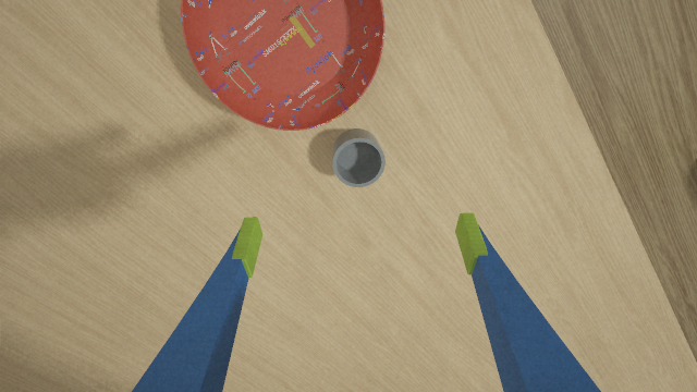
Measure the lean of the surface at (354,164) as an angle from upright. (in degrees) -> 89°
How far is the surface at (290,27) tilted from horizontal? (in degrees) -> 0°
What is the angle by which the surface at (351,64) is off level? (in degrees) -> 45°
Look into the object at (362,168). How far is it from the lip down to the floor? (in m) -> 0.024 metres
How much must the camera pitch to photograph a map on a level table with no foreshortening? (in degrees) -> 27°
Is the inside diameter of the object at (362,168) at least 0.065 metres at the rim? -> no
